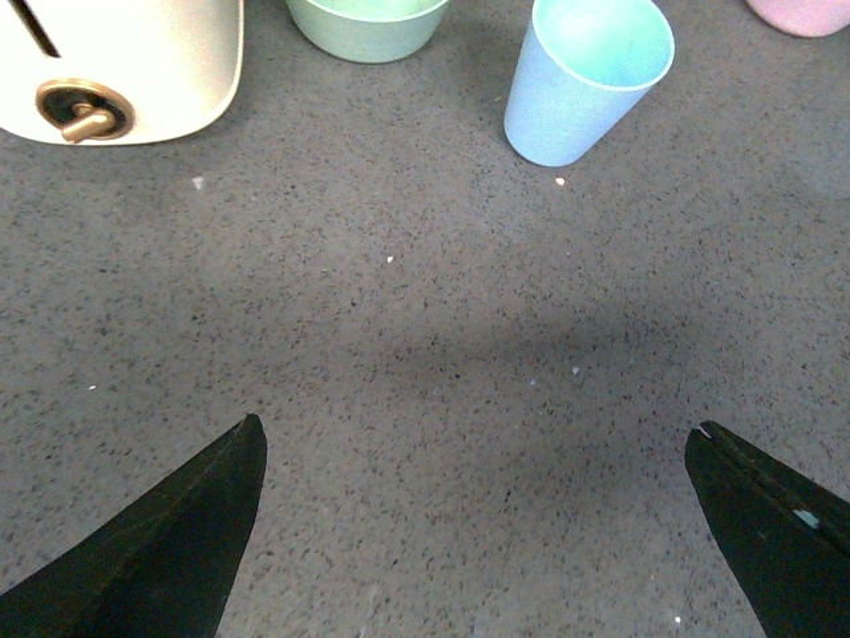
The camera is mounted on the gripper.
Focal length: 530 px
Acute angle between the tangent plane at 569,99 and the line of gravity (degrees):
8 deg
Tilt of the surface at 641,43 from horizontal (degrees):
73 deg
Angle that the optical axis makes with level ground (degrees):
68 deg
